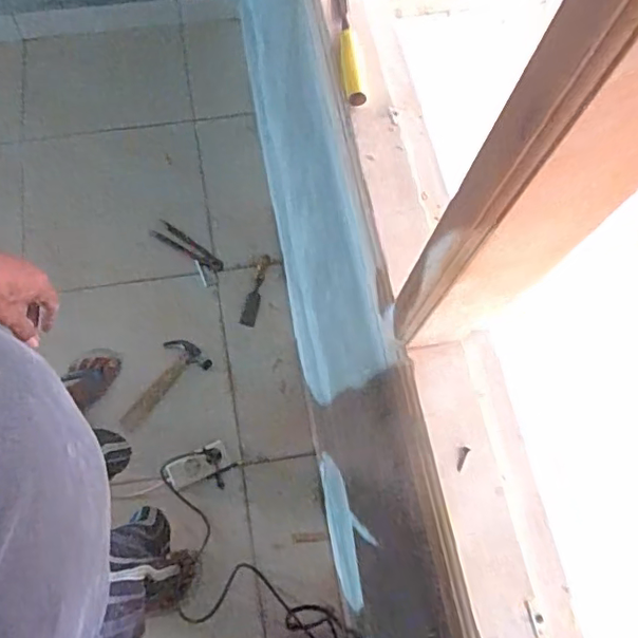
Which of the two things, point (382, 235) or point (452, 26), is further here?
point (452, 26)

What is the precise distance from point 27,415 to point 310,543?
3.566 ft

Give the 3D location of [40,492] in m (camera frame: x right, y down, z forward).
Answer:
(-0.158, 0.099, 0.329)

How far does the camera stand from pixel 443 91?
7.916 feet

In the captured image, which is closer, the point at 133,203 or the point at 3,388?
the point at 3,388

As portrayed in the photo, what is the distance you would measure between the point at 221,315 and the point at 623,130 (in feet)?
4.15

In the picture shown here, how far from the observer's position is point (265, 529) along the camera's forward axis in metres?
1.35

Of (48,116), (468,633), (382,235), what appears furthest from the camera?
(48,116)

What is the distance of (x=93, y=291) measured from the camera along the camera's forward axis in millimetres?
1510

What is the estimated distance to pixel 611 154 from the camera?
13.06 inches

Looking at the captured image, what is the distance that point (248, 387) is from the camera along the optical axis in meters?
1.44

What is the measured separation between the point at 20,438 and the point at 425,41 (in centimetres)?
223.6

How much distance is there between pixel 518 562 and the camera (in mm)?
569

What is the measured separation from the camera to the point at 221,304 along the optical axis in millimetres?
1517

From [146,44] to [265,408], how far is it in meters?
1.23

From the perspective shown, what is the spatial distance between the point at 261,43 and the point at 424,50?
1.10m

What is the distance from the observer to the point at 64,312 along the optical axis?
147.4 cm

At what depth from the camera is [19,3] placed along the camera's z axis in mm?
1688

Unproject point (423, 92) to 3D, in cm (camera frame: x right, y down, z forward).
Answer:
(40.8, -90.3, 239.9)

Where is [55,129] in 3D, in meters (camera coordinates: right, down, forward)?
(-0.827, -0.596, 1.780)

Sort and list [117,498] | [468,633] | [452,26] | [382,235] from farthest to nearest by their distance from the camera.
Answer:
[452,26] → [117,498] → [382,235] → [468,633]

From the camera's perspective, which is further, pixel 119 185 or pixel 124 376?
pixel 119 185

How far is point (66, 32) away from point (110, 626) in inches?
72.52
